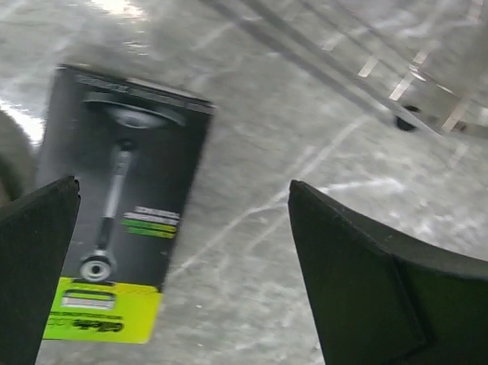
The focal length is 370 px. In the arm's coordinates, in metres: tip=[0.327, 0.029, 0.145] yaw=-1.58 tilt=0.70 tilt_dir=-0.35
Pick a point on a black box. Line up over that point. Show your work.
Black box: at (119, 197)
Spot straight below the gripper: (154, 144)
Offset right in the picture ~ -0.022 m
Offset up in the picture ~ -0.033 m
Picture right, in the arm's axes = (cos(yaw), sin(yaw)) = (cos(-1.58), sin(-1.58)) = (-0.009, -1.000)
Picture up, in the arm's axes = (-sin(yaw), cos(yaw)) = (1.000, -0.009)
Move = offset right * picture right + offset up * picture up = -0.022 * (-0.009, -1.000) + (-0.033) * (1.000, -0.009) = (-0.033, 0.022) m
New position = tip + move = (0.327, 0.029) + (-0.033, 0.022) = (0.294, 0.051) m
Distance to move = sqrt((-0.033)**2 + 0.022**2) = 0.040 m
Lined up already (within 0.02 m)? 0.040 >= 0.02, so no
